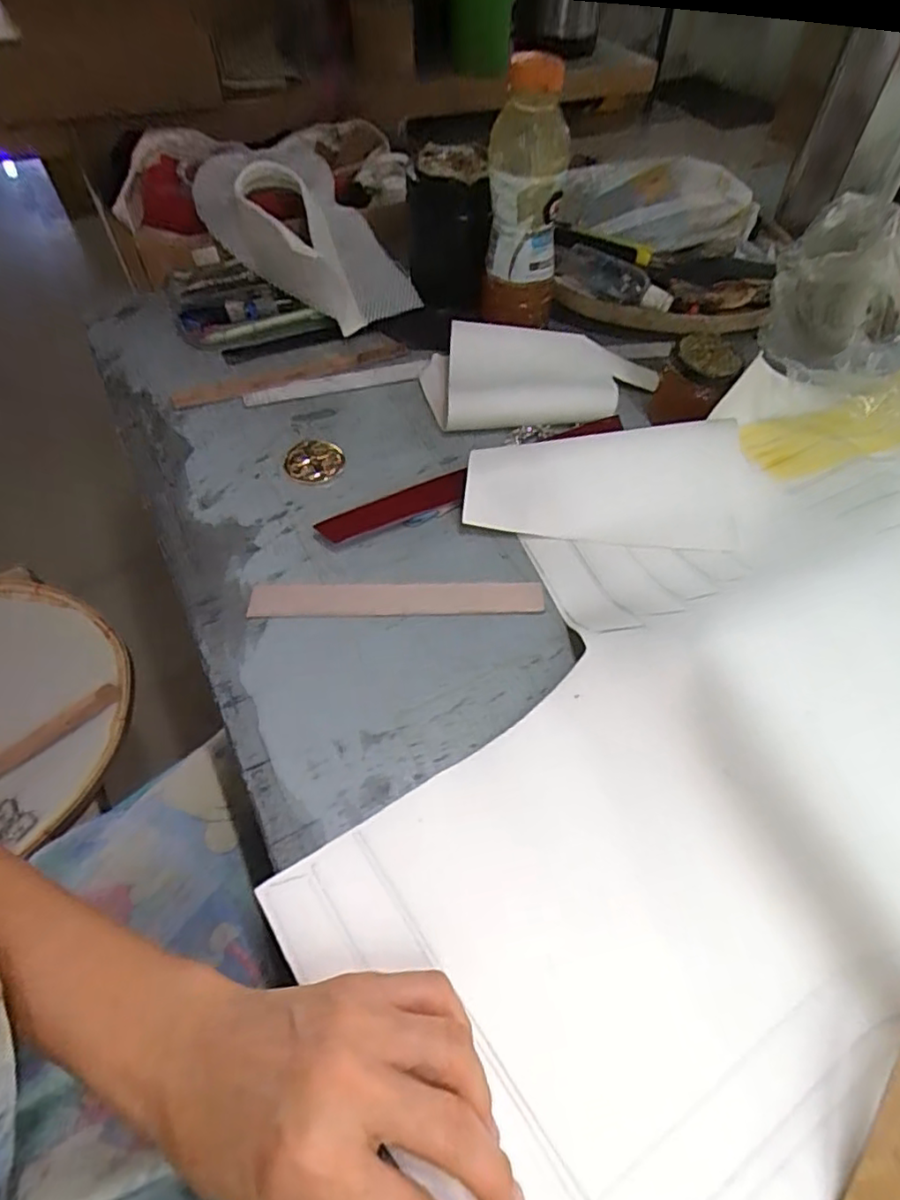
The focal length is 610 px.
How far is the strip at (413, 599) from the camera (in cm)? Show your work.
Edge pixels: (248, 601), (545, 599)
True span ≈ 20.1 cm
Span in pixels = sqrt((545 - 248)^2 + (601 - 599)^2) = 297 px
Distance = focal length * true span / span in pixels = 610 * 20.1 / 297 = 41.3 cm
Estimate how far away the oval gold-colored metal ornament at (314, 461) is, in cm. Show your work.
Edge pixels: (283, 462), (345, 462)
True span ≈ 4.9 cm
Span in pixels = 345 - 283 = 62 px
Distance = focal length * true span / span in pixels = 610 * 4.9 / 62 = 48.2 cm
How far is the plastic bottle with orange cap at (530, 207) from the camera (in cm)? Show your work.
Edge pixels: (534, 51), (521, 326)
True span ≈ 23.3 cm
Span in pixels = sqrt((534 - 521)^2 + (326 - 51)^2) = 275 px
Distance = focal length * true span / span in pixels = 610 * 23.3 / 275 = 51.7 cm
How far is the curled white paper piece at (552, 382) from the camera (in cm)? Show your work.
Edge pixels: (419, 376), (657, 376)
True span ≈ 21.2 cm
Span in pixels = 657 - 419 = 238 px
Distance = focal length * true span / span in pixels = 610 * 21.2 / 238 = 54.3 cm
